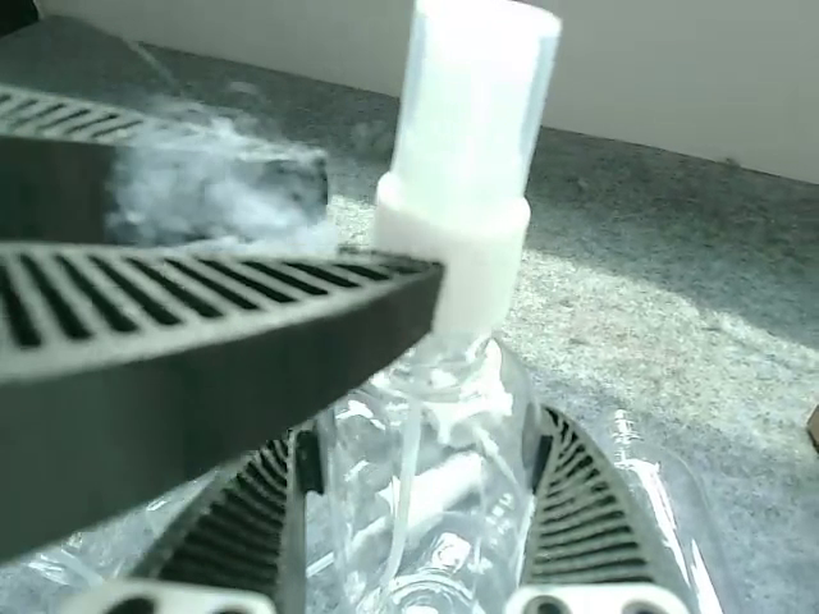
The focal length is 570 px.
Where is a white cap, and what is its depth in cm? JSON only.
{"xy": [453, 207], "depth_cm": 7.2}
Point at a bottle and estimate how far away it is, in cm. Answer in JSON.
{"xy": [430, 447], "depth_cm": 9.6}
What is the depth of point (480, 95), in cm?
6.5
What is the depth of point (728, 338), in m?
0.288
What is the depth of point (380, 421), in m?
0.096
